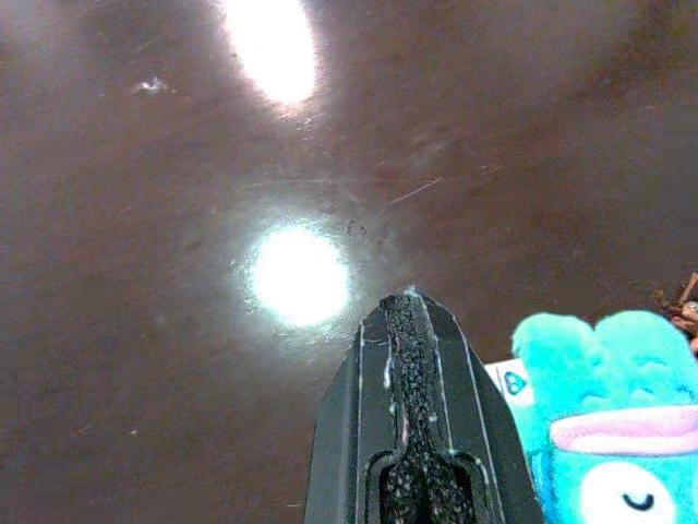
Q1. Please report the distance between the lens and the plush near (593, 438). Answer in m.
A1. Looks like 0.139 m.

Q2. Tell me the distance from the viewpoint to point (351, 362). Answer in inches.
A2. 3.3 in or so.

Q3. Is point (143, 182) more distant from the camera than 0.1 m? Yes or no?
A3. yes

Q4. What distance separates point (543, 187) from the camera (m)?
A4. 0.222 m or so.

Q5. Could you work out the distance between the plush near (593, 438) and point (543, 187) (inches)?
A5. That's roughly 4.9 in.

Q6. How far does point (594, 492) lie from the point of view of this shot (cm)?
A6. It's about 13.4 cm away.

